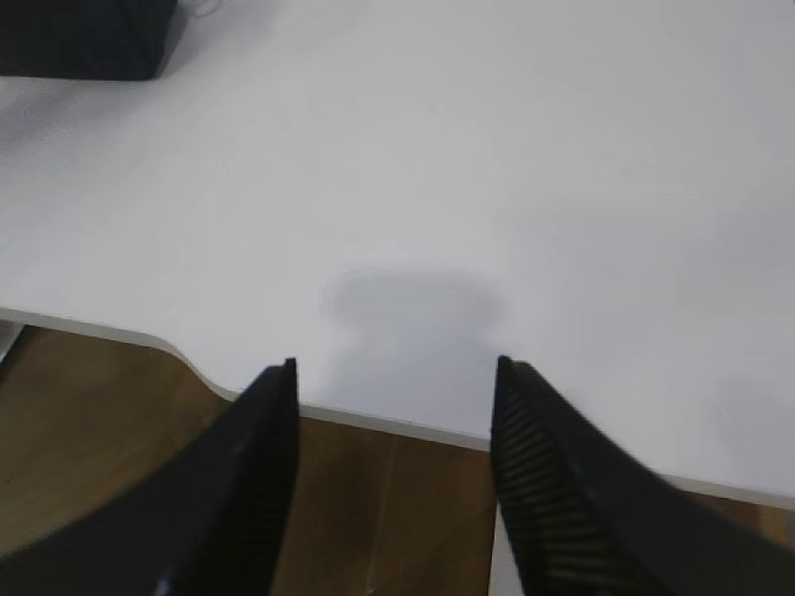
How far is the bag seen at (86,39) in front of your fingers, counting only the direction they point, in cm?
About 38.9 cm.

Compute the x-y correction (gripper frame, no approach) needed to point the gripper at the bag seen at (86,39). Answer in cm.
Left by 21.8 cm, up by 4.5 cm.

